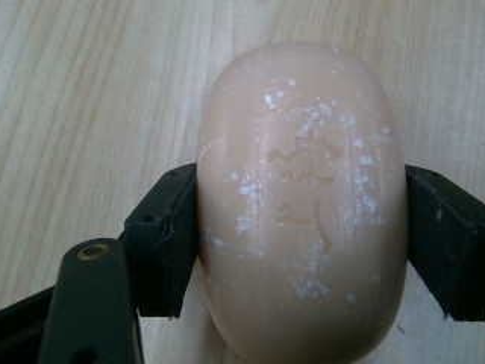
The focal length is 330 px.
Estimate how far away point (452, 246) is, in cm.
6.8
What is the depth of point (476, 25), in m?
0.115
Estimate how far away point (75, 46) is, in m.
0.118
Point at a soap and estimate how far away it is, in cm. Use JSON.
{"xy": [302, 202], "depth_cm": 6.8}
